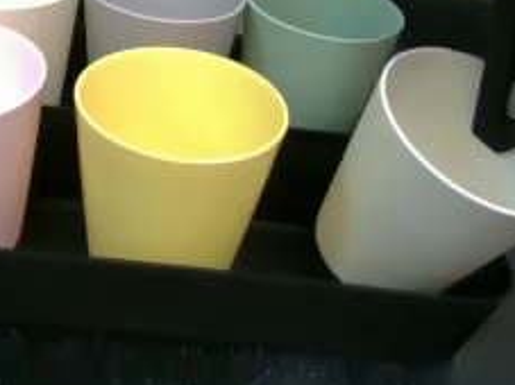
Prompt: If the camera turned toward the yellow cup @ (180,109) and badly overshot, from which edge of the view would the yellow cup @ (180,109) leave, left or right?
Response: Right.

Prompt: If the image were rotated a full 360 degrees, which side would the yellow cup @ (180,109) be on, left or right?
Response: Left.

